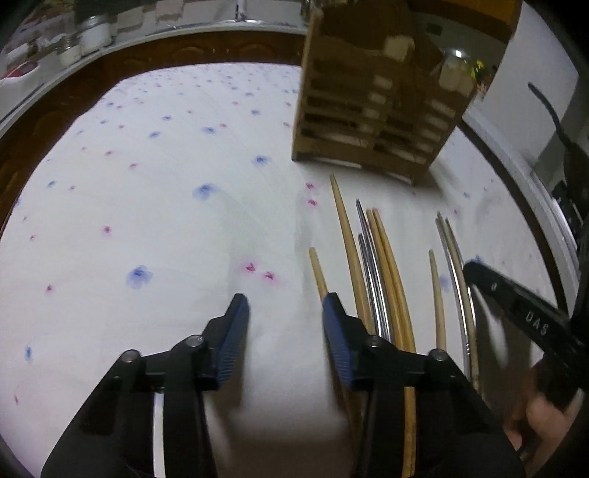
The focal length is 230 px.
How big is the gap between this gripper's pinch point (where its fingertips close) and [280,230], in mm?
49

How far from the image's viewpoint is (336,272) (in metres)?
0.14

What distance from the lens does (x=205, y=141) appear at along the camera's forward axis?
0.654 ft

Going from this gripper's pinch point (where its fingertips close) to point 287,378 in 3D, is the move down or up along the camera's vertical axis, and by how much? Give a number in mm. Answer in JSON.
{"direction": "down", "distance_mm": 39}

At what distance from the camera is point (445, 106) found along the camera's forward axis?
0.423 ft

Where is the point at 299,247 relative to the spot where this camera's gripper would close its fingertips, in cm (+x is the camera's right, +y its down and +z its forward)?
(1.0, -3.1, 2.0)

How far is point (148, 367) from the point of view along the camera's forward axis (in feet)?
0.21

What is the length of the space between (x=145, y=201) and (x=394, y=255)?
0.20 meters

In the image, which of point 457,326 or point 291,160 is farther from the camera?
point 291,160

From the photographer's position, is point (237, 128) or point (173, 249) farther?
point (237, 128)

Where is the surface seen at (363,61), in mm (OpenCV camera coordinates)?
(56, -127, 115)

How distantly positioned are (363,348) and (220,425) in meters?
0.09

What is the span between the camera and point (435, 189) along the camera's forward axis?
0.21m

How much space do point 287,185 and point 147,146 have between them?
154mm

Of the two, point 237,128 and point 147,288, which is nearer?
point 147,288

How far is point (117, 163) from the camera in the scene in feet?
0.56

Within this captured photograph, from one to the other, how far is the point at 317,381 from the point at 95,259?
0.545 feet

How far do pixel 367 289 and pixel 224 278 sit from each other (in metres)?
0.09

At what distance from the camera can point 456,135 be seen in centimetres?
33.9

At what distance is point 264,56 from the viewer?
86.2 cm

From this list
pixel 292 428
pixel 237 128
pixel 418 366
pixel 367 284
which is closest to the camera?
pixel 418 366

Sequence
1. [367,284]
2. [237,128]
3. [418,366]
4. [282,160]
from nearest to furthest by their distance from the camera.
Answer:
[418,366], [367,284], [282,160], [237,128]

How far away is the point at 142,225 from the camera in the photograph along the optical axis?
14.2 cm

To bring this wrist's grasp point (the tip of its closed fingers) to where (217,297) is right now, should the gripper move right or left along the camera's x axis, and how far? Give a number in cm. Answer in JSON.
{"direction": "left", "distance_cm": 3.8}

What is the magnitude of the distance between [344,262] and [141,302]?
13.3 cm

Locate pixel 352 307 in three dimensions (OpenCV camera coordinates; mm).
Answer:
(43, 41, 132)

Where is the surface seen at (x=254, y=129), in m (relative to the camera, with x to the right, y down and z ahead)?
(-0.031, -0.119, 0.220)
